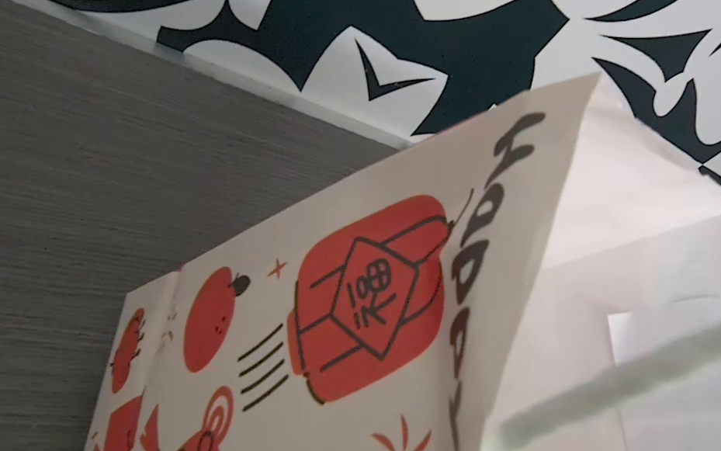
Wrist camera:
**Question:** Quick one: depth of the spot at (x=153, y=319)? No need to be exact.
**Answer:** 0.24 meters

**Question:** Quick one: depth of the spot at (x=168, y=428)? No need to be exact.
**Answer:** 0.19 meters

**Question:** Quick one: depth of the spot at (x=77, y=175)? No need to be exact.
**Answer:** 0.36 meters

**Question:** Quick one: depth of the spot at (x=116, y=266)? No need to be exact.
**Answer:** 0.35 meters

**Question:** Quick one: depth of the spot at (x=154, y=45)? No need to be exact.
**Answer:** 0.46 meters

